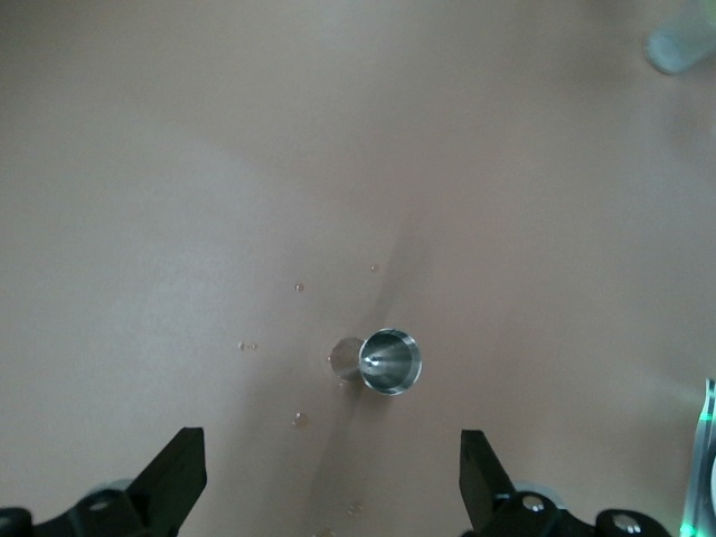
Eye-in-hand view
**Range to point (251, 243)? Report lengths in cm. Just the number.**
41.4

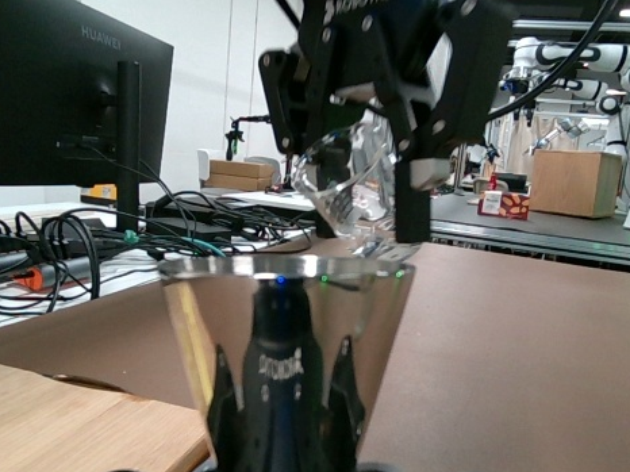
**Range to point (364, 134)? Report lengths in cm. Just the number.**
25.3

